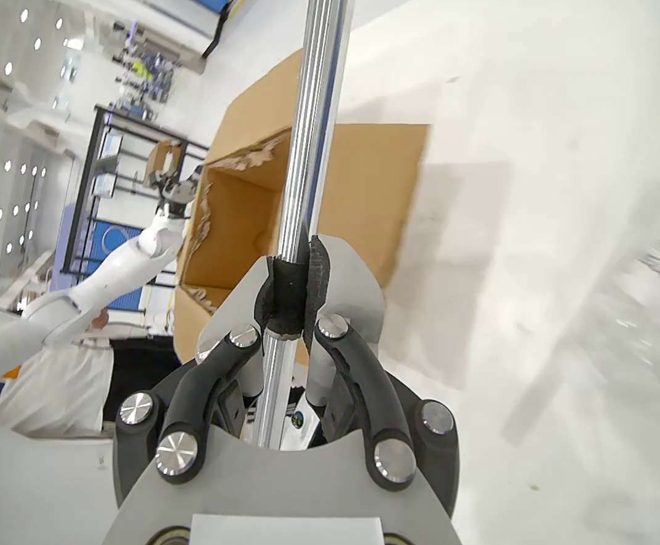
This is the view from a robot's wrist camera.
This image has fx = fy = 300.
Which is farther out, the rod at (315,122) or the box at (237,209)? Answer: the box
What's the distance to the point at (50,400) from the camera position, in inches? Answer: 25.6 inches
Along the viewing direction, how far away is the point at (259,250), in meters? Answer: 0.595 meters
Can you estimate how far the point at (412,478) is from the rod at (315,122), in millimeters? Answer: 115 millimeters
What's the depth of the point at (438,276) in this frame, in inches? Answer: 13.2 inches
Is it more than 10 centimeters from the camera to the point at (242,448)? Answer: no
